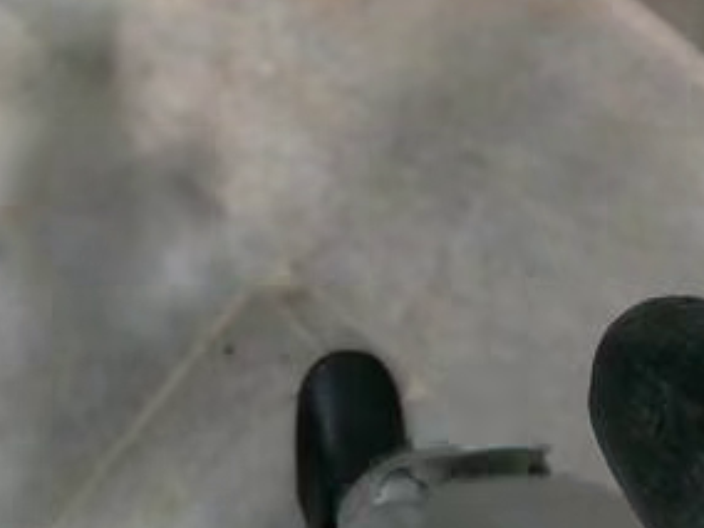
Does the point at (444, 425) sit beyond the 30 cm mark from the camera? yes
